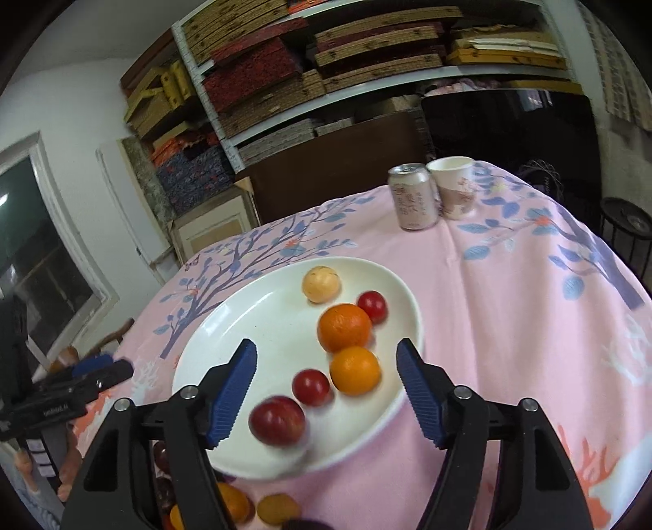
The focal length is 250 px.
### Does the orange at (x=354, y=367) measure less than 0.02 m from side to side?
No

### Which is further off, the pale yellow fruit at (x=320, y=285) or the orange at (x=354, y=367)?
pale yellow fruit

### Camera distance of the paper cup (m)? A rough figure will do.
0.29

